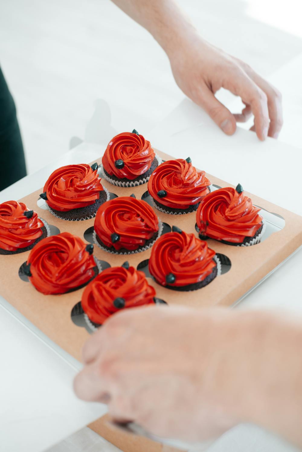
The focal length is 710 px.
Question: From the cupcake located at (115, 293), how far is the white paper cupcake liner located at (136, 250)? Round it.
Answer: About 10 centimeters

